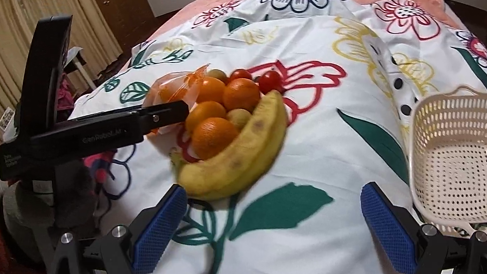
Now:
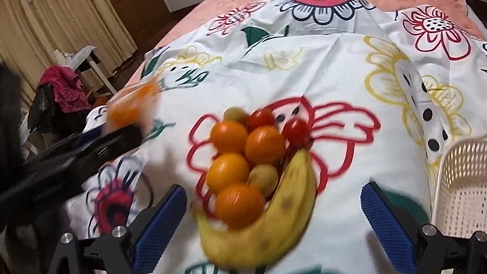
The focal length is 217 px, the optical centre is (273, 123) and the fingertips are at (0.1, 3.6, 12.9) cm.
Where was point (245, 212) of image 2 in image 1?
[219, 137]
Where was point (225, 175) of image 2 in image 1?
[202, 116]
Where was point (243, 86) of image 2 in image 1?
[224, 58]
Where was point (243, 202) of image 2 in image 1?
[217, 127]
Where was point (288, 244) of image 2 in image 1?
[260, 167]
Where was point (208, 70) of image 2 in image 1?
[192, 49]
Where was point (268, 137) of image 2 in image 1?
[244, 84]
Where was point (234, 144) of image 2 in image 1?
[213, 95]
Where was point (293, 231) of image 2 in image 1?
[265, 151]
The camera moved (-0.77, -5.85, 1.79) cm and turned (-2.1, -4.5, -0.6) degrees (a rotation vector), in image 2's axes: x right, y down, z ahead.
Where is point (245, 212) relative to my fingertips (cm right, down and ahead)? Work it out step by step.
Same point in image 1: (219, 137)
Lens distortion: small
Without the rotation = (219, 137) rotated by (2.1, 4.5, 0.6) degrees = (237, 128)
Shift in y = 128 - 212 = -84 px
Pixels from centre = 128 - 123 = 5 px
Depth = (focal length * move down - pixels from centre * move ahead) / shift = (217 * (-5.85) - 5 * 1.79) / (-84) = (-1269.45 - 8.95) / (-84) = -1278.4 / (-84) = 15.2 cm
Right of the camera ≈ -2.1 cm
Down from the camera ≈ 6.7 cm
From the fingertips = (right, down, depth) - fingertips = (-2.1, 6.7, 15.2) - (0.1, 3.6, 12.9) = (-2.2, 3.1, 2.3) cm
Would closing now pinch that exact spot? no
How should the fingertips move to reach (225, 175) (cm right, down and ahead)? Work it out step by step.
Same point in image 1: (202, 116)
Lens distortion: small
Without the rotation = (202, 116) rotated by (2.1, 4.5, 0.6) degrees = (220, 108)
Shift in y = 108 - 175 = -67 px
Pixels from centre = 108 - 123 = -15 px
Depth = (focal length * move down - pixels from centre * move ahead) / shift = (217 * (-5.85) - (-15) * 1.79) / (-67) = (-1269.45 - (-26.85)) / (-67) = -1242.6 / (-67) = 18.5 cm
Right of the camera ≈ -4.3 cm
Down from the camera ≈ 4.6 cm
From the fingertips = (right, down, depth) - fingertips = (-4.3, 4.6, 18.5) - (0.1, 3.6, 12.9) = (-4.4, 1.0, 5.6) cm
Would closing now pinch that exact spot? no
